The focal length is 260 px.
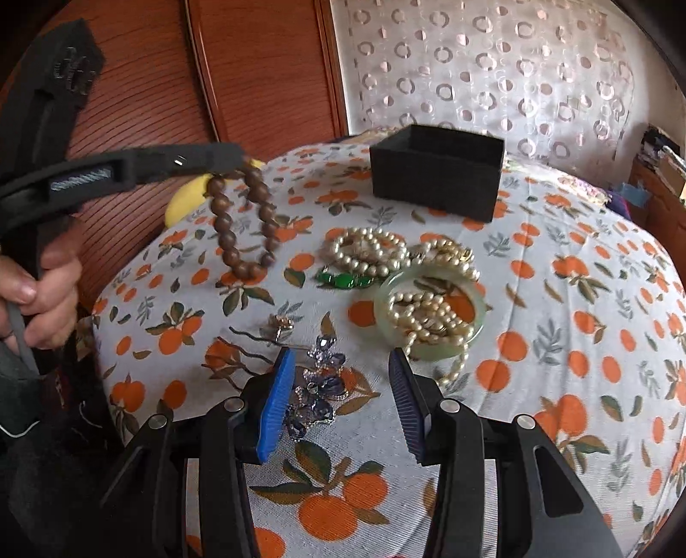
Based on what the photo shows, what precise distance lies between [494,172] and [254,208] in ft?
0.849

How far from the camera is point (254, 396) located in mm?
80

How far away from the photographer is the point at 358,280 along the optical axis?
7.24 inches

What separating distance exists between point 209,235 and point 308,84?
1126 millimetres

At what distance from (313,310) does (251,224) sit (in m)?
0.147

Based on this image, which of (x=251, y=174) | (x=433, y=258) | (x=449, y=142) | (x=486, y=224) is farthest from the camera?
(x=449, y=142)

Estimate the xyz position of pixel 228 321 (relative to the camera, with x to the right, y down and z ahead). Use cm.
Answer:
(-8.1, 2.3, 17.7)

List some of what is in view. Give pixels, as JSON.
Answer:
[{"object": "brown bead bracelet", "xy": [242, 223]}]

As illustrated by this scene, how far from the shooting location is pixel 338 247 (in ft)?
0.689

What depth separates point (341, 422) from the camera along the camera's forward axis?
12.1 cm

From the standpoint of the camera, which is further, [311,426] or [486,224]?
[486,224]

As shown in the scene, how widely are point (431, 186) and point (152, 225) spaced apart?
2.734ft

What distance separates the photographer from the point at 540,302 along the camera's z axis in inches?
5.81

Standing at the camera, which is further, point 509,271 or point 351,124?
point 351,124

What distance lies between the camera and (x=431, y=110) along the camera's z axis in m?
1.635

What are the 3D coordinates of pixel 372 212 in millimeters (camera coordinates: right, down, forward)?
(30, -75, 248)

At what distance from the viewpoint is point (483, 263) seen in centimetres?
18.1

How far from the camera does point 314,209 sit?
0.268 meters
